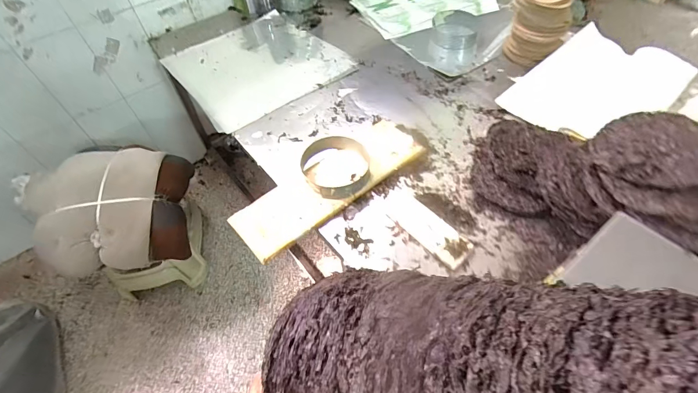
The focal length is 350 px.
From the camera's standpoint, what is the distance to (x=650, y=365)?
0.179 metres

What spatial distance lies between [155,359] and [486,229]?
4.048 feet

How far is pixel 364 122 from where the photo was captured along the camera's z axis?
1026 mm

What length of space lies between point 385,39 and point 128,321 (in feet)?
4.765

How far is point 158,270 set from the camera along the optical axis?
51.08 inches

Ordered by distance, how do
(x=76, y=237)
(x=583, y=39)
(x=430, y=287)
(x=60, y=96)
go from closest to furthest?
(x=430, y=287)
(x=76, y=237)
(x=583, y=39)
(x=60, y=96)

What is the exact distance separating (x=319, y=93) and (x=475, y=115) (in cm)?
48.2

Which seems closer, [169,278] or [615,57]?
[615,57]

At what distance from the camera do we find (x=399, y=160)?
0.914m

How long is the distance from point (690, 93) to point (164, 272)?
5.973 ft

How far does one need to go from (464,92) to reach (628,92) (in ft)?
1.492

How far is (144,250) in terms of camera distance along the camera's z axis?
42.42 inches

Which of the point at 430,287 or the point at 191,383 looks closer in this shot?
the point at 430,287

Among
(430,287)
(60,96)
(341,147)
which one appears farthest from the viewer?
(60,96)

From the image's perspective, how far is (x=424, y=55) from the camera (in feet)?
4.249

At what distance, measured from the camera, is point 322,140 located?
92.0 cm

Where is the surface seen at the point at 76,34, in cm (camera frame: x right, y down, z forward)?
(-95.6, -56.9, 123.1)

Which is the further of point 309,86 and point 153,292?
point 153,292

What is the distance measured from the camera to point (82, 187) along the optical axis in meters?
1.089

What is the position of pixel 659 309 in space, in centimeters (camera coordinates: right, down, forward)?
(18.5, 6.7, 20.9)

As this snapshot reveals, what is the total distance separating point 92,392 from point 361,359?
143.5 cm

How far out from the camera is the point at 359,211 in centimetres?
83.6

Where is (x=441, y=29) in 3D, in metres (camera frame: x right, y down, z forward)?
(0.331, -0.598, 1.261)
